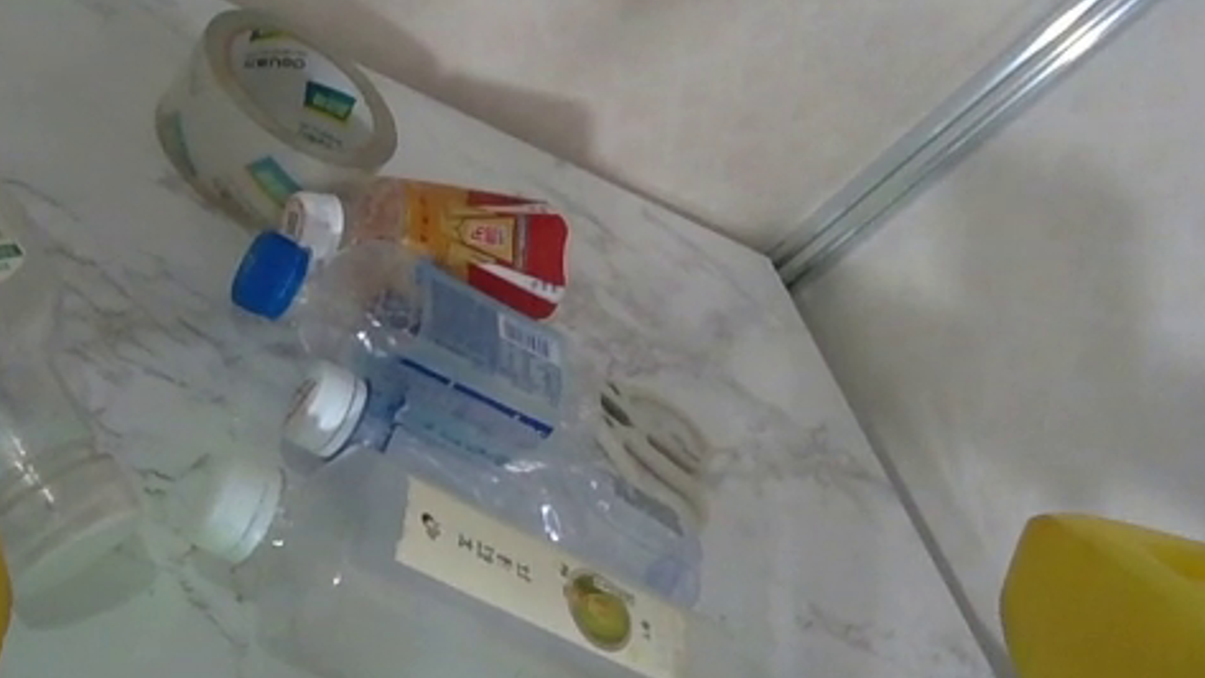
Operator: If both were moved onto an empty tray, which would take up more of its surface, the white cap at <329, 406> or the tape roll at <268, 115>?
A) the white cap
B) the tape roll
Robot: B
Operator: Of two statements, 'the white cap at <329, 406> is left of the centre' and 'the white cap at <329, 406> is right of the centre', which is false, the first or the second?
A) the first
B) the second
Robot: B
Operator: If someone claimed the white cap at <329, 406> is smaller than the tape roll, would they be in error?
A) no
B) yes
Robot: A
